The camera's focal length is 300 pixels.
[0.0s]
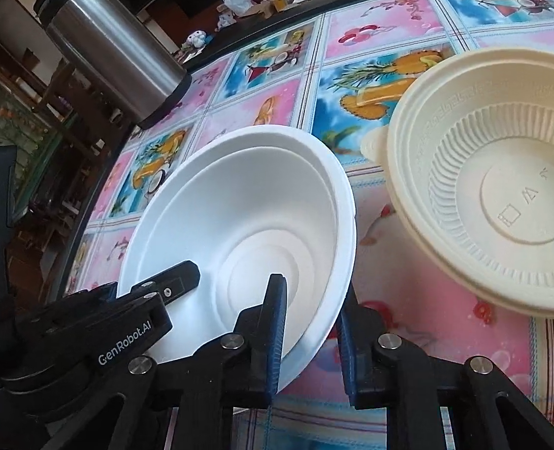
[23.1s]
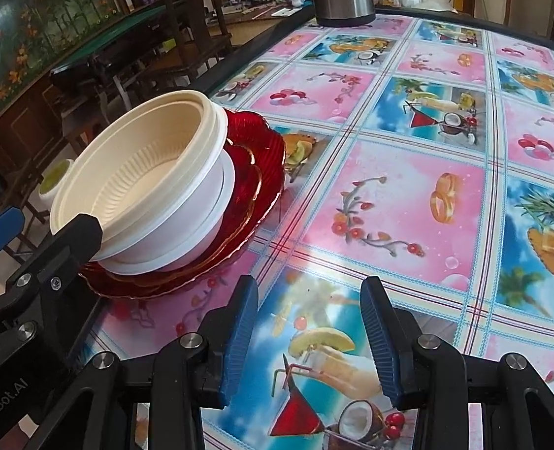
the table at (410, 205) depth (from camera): 22 cm.
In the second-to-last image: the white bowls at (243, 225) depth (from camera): 20 cm.
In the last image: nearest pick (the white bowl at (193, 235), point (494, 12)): The white bowl at (193, 235).
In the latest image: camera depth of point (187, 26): 126 cm.
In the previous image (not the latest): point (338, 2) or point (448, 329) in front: Point (448, 329).
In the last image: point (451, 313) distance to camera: 16 cm.
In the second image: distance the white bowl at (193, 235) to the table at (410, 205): 16 cm.
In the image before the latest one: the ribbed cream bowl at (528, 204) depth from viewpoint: 12 cm.
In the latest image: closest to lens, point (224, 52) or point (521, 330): Point (521, 330).
